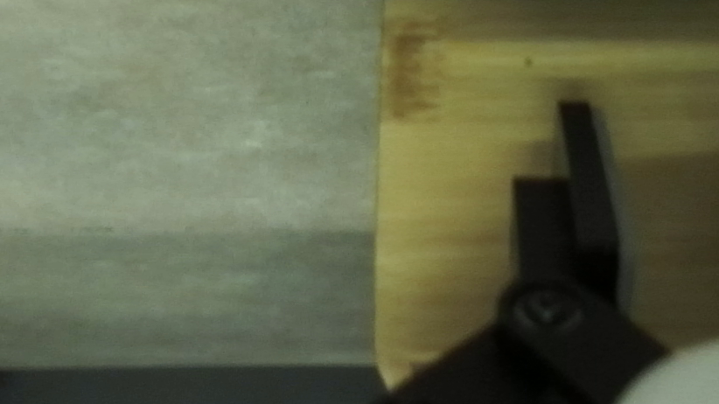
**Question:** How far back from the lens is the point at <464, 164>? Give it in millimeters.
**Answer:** 166

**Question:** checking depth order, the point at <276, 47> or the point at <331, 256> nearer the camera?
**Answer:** point at <276, 47>

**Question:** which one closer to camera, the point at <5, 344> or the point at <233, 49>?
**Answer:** point at <233, 49>

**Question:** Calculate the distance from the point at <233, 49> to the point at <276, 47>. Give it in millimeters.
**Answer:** 10

